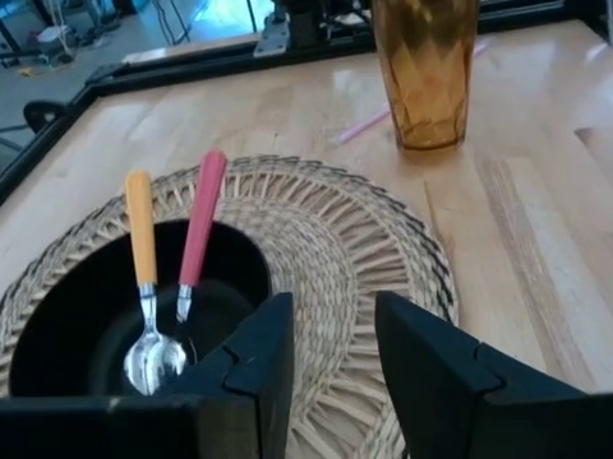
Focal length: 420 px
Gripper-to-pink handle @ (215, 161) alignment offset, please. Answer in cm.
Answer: Needs 6.6 cm left and 0.4 cm up to point at the pink handle @ (215, 161).
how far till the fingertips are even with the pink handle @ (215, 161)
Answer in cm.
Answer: That'd be 19.3 cm.
